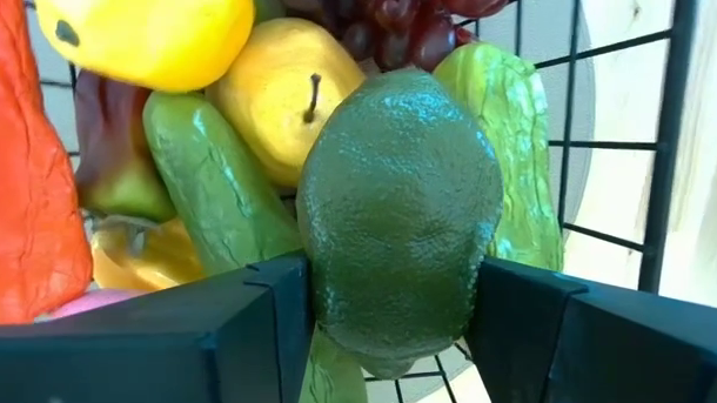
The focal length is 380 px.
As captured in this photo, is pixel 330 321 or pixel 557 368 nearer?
pixel 557 368

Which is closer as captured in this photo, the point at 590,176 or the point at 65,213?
the point at 65,213

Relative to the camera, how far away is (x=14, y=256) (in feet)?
0.37

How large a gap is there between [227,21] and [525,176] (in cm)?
10.9

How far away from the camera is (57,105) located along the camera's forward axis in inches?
7.65

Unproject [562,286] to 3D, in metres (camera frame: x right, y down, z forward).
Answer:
(0.036, 0.015, 0.067)

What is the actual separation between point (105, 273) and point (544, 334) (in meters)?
0.14

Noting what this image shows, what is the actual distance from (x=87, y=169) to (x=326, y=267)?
10.4 cm

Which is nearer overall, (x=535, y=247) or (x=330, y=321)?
(x=330, y=321)

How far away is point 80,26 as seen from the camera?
0.329 feet

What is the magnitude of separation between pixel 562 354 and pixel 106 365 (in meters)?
0.07

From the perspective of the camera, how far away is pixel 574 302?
2.43 inches

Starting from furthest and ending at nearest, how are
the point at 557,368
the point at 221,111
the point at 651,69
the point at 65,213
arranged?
the point at 651,69 > the point at 221,111 > the point at 65,213 > the point at 557,368

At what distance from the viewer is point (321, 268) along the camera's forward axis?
0.303ft

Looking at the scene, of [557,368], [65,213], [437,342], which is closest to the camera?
[557,368]

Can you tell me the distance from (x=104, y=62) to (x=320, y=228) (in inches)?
3.12

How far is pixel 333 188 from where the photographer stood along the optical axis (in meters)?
0.09

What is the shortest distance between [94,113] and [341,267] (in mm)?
124

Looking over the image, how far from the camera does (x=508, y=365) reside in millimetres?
80

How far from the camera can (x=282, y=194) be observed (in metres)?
0.15

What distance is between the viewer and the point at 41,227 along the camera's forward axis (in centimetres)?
11.7

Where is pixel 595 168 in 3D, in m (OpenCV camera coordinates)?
(0.149, -0.021, 0.239)

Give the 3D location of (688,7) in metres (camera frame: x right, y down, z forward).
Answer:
(0.086, -0.051, 0.099)
